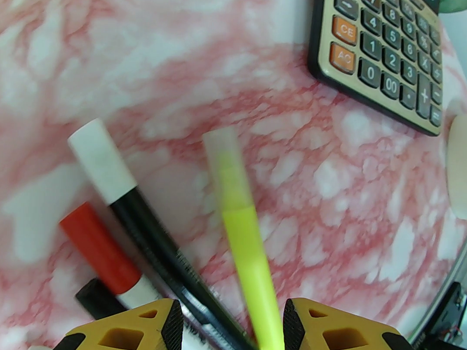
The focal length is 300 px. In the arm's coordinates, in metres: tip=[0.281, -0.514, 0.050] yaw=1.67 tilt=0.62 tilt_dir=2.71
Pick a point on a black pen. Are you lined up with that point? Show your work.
Black pen: at (166, 247)
Where the gripper would land if lowered straight down: (194, 278)
Gap right in the image ≈ -0.012 m
Gap up in the image ≈ 0.015 m
Image right, in the arm's axes = (cos(yaw), sin(yaw)) = (cos(1.67), sin(1.67)) = (-0.099, 0.995)
Image up, in the arm's axes = (-sin(yaw), cos(yaw)) = (-0.995, -0.099)
Move = gap right × image right + gap up × image up = -0.012 × (-0.099, 0.995) + 0.015 × (-0.995, -0.099) = (-0.014, -0.013) m
Goal = tip + move = (0.281, -0.514) + (-0.014, -0.013) = (0.267, -0.527) m
Distance to move = √((-0.014)² + (-0.013)²) = 0.019 m
Lined up (within 0.02 m)? 0.019 < 0.02, so yes
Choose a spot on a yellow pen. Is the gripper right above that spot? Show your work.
Yellow pen: at (244, 247)
Where the gripper would land if lowered straight down: (194, 278)
Gap right in the image ≈ 0.023 m
Gap up in the image ≈ 0.012 m
Image right, in the arm's axes = (cos(yaw), sin(yaw)) = (cos(1.67), sin(1.67)) = (-0.099, 0.995)
Image up, in the arm's axes = (-sin(yaw), cos(yaw)) = (-0.995, -0.099)
Move = gap right × image right + gap up × image up = 0.023 × (-0.099, 0.995) + 0.012 × (-0.995, -0.099) = (-0.014, 0.022) m
Goal = tip + move = (0.281, -0.514) + (-0.014, 0.022) = (0.267, -0.492) m
Distance to move = √((-0.014)² + 0.022²) = 0.026 m
Lined up (within 0.02 m)? 0.026 ≥ 0.02, so no
